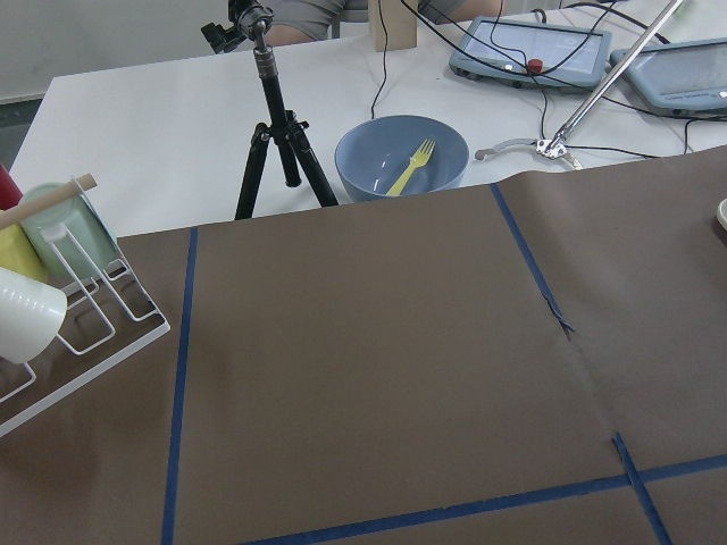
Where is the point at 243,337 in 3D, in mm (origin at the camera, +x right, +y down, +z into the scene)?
(-129, 67, 567)

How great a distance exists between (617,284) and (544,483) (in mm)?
249

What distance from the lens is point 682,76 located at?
3.230ft

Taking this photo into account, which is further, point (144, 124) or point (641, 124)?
point (144, 124)

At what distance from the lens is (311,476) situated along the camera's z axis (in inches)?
18.43

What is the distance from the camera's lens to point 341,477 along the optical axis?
1.529ft

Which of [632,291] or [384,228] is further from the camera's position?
[384,228]

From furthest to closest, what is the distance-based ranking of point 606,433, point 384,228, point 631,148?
point 631,148 > point 384,228 > point 606,433

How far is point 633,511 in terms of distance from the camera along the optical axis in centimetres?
43.5

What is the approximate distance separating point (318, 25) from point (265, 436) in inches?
42.57

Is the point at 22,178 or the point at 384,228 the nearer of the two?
the point at 384,228

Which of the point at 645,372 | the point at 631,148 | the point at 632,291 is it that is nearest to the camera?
the point at 645,372

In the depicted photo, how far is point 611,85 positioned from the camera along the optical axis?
1.013 m

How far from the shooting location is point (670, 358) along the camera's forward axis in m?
0.524

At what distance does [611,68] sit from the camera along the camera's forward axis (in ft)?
3.383

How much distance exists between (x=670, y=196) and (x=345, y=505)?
1.797 ft

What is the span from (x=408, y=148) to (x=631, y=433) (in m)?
0.527

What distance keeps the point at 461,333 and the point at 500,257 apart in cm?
12.0

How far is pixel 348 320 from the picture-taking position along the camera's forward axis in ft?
1.885

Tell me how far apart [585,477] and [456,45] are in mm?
954

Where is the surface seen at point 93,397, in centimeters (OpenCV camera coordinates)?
(-27.1, 12.3, 52.9)

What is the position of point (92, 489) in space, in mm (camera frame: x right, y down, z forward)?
(-242, 191, 470)

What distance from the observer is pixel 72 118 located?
1048mm
